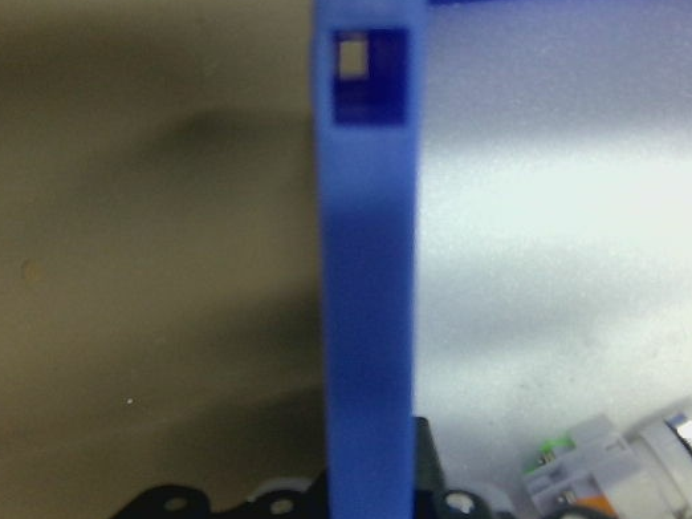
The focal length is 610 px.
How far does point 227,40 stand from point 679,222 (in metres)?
0.21

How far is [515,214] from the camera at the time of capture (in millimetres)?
259

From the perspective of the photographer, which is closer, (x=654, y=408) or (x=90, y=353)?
(x=90, y=353)

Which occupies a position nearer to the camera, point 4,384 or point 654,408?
point 4,384

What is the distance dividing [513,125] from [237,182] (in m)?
0.11

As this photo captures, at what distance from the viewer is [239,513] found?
0.11m

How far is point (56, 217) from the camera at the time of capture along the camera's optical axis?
24.0 centimetres

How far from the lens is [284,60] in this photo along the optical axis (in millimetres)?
239

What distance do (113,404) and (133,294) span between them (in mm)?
51

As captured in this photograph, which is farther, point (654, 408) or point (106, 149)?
point (654, 408)

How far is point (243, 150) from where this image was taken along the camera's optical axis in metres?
0.25

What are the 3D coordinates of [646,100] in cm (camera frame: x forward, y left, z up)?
(25.5, -12.3, 6.5)

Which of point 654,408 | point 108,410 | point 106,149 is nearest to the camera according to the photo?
point 106,149

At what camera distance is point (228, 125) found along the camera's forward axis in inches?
9.53

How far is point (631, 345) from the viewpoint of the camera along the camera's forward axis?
28.4 cm

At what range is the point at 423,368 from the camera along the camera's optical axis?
0.27 m

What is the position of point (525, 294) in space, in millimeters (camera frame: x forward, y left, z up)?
(269, -78, -15)

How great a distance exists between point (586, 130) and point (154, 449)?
23.1 centimetres

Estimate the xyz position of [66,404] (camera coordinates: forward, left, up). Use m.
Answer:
(0.260, 0.120, -0.062)

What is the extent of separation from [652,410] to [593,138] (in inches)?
5.27

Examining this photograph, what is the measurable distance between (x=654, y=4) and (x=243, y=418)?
24.3 cm

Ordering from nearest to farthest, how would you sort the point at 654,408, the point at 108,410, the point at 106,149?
the point at 106,149, the point at 108,410, the point at 654,408

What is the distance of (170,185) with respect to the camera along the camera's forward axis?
244 millimetres
